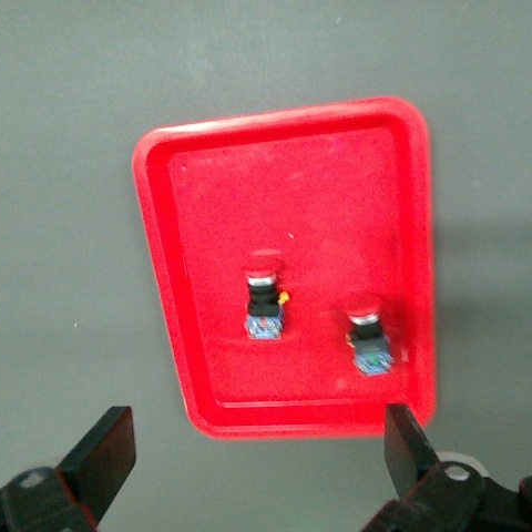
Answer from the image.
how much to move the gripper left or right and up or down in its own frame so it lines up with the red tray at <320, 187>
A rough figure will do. The gripper should go 4 centimeters to the right and 12 centimeters up.
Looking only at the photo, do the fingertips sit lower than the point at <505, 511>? No.
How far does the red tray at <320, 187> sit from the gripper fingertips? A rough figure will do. Around 29 centimeters, I'd say.
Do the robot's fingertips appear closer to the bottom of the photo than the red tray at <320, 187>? Yes.
